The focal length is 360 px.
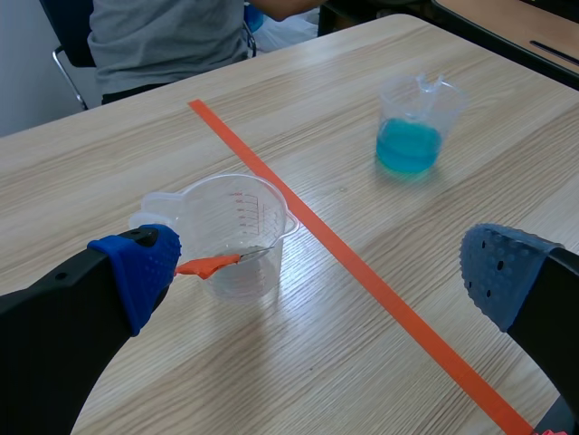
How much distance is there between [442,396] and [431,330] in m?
0.055

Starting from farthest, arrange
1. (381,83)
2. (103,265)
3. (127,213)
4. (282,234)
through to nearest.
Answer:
1. (381,83)
2. (127,213)
3. (282,234)
4. (103,265)

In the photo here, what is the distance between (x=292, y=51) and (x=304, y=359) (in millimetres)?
537

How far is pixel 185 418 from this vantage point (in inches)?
10.33

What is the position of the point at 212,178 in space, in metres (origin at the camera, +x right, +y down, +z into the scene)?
(-0.067, -0.038, 0.299)

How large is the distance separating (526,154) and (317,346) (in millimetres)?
395

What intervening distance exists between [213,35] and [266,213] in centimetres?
64.9

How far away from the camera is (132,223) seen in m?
0.285

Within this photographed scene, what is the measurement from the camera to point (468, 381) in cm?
28.7

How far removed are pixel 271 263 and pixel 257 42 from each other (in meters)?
2.126

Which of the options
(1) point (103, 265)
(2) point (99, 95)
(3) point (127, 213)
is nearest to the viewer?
(1) point (103, 265)

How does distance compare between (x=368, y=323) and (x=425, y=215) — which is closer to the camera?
(x=368, y=323)

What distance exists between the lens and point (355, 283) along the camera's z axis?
1.116ft

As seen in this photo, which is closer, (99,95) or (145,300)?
(145,300)

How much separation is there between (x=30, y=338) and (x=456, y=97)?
1.465 feet

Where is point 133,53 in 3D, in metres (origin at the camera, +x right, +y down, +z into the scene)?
(-0.332, -0.359, 0.737)

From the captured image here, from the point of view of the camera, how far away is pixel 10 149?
1.436ft

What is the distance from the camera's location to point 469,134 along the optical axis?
496mm

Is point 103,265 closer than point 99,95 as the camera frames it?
Yes

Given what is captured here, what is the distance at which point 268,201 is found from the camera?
30.2 centimetres

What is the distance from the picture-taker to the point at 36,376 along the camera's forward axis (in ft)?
0.214

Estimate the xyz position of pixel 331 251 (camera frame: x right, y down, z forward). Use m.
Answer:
(0.040, 0.027, 0.362)

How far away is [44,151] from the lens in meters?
0.437
